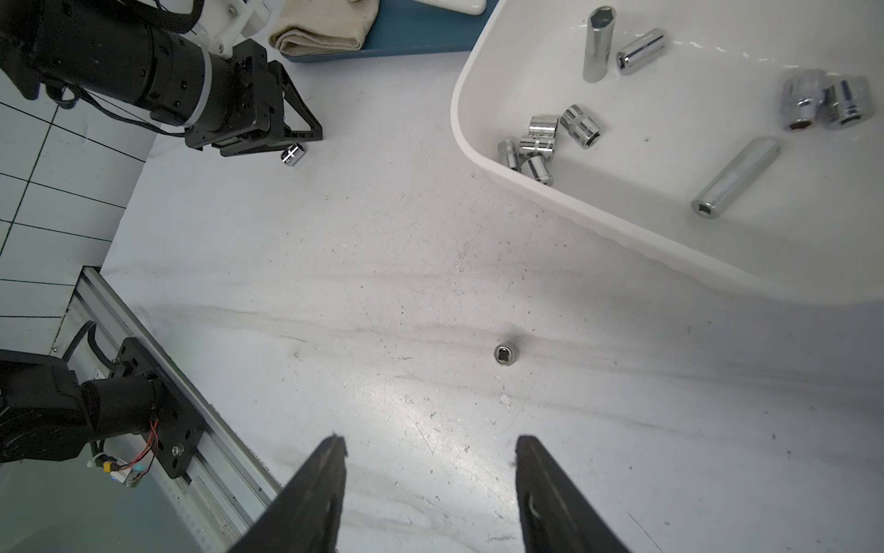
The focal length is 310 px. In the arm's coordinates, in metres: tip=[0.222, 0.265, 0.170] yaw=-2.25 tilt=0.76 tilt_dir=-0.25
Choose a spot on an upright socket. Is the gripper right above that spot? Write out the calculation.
Upright socket: pixel (507, 354)
Going straight down, the gripper lands at: (508, 391)
Gap right in the image: about 0.003 m
Gap up in the image: about 0.027 m
Image right, in the arm's axes = (cos(yaw), sin(yaw)) = (cos(-2.25), sin(-2.25)) = (-0.628, -0.778)
Image up, in the arm's axes = (-sin(yaw), cos(yaw)) = (0.778, -0.628)
Move = gap right * image right + gap up * image up = 0.003 * (-0.628, -0.778) + 0.027 * (0.778, -0.628) = (0.019, -0.019) m
Goal = tip + move = (0.222, 0.265) + (0.019, -0.019) = (0.241, 0.246) m
Distance to move = sqrt(0.019^2 + (-0.019)^2) = 0.027 m
Lined up (within 0.02 m)? 0.027 >= 0.02, so no
